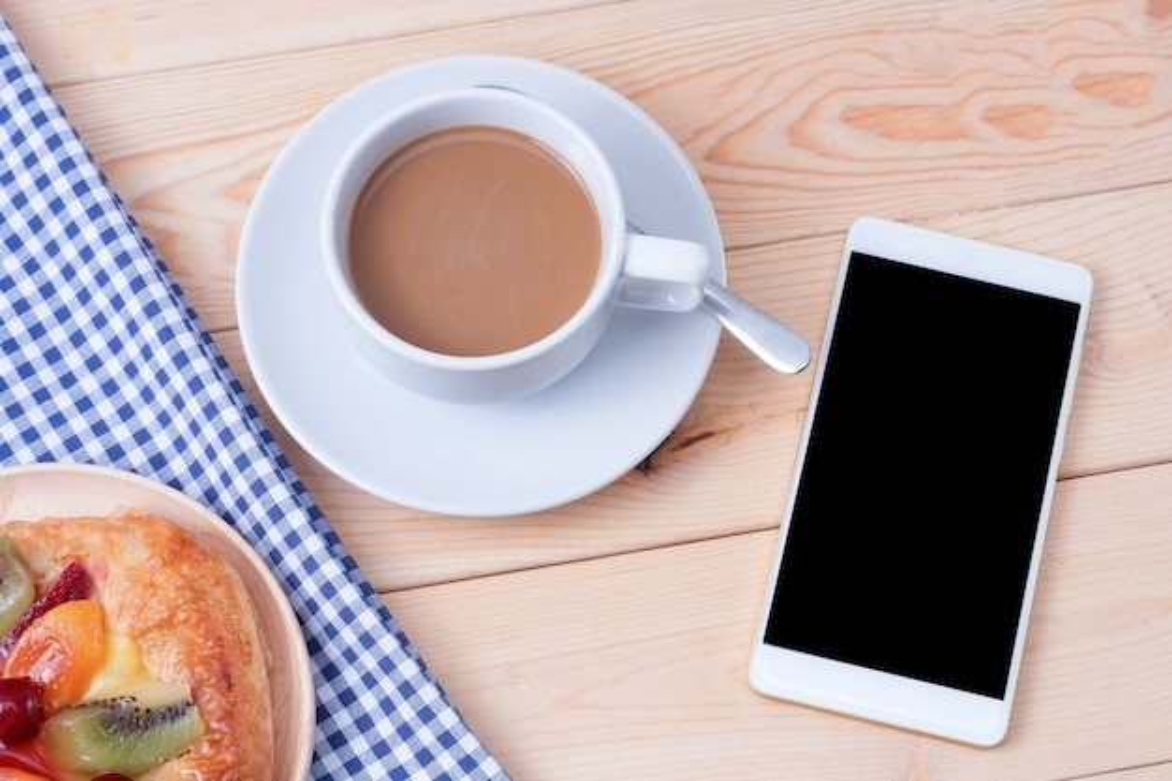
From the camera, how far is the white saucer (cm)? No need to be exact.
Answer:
60 centimetres
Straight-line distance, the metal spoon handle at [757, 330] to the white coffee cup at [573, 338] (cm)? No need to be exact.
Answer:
6 centimetres
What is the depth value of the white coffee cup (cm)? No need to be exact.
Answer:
57 centimetres
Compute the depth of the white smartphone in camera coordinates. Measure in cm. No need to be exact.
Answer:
63 centimetres
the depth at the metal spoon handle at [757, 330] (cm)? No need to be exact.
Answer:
60 centimetres
